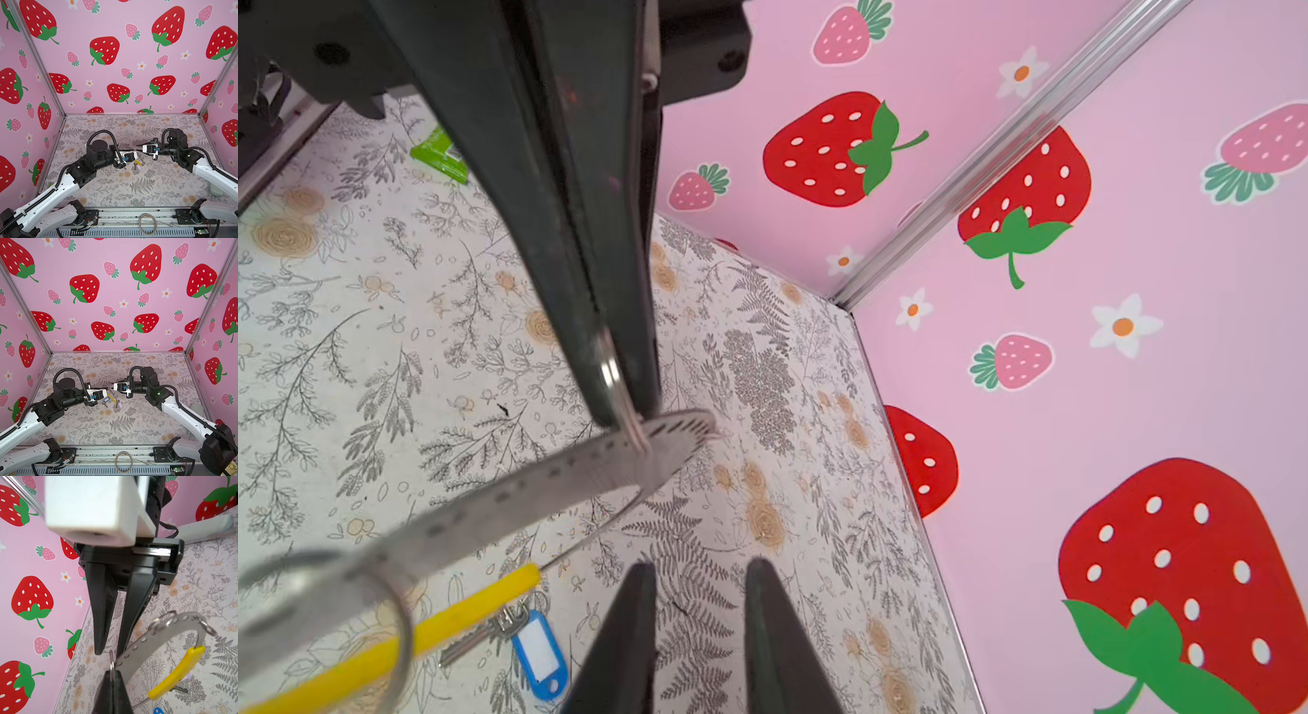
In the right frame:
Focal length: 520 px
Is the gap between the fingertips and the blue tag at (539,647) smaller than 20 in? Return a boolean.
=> true
